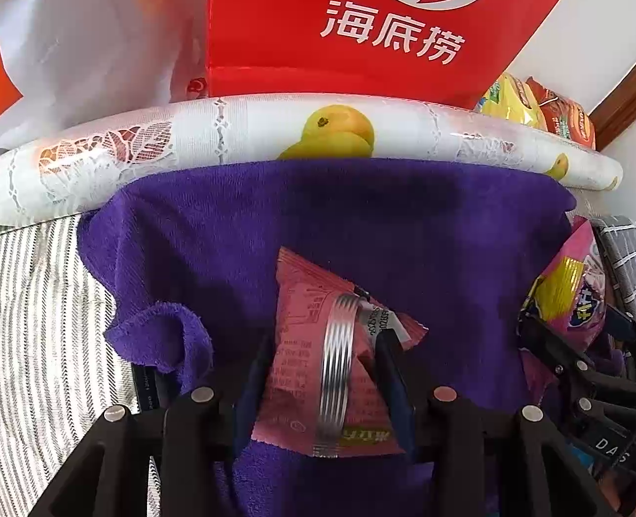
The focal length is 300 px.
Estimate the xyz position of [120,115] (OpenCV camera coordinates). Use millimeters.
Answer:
(-100, -72, 116)

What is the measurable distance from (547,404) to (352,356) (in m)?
0.187

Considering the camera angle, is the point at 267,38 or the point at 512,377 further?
the point at 512,377

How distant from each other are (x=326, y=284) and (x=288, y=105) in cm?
8.9

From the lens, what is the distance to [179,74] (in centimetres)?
16.7

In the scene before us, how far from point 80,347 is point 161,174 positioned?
0.337ft

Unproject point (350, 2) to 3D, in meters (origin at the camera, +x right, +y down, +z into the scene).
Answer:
(0.017, -0.142, 0.123)

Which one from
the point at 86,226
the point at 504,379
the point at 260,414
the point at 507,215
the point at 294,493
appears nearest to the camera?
the point at 260,414

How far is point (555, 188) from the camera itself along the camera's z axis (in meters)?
0.213

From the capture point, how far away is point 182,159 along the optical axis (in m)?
0.128

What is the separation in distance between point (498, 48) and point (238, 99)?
18.8 cm

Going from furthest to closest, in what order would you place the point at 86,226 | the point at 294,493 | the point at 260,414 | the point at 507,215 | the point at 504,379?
the point at 507,215 → the point at 504,379 → the point at 86,226 → the point at 294,493 → the point at 260,414

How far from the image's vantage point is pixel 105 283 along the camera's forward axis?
13.0cm

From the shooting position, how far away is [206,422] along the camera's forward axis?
65mm

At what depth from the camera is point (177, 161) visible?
12.8 cm

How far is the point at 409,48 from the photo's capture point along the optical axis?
0.156 meters

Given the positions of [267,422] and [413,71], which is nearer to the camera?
[267,422]

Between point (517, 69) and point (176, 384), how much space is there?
500 mm

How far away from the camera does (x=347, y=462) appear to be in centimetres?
12.7

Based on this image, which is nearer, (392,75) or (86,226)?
(86,226)

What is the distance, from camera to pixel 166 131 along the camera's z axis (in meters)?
0.120

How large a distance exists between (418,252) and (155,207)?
15.3 centimetres

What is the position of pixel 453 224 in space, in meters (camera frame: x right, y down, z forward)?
(0.096, -0.024, 0.199)
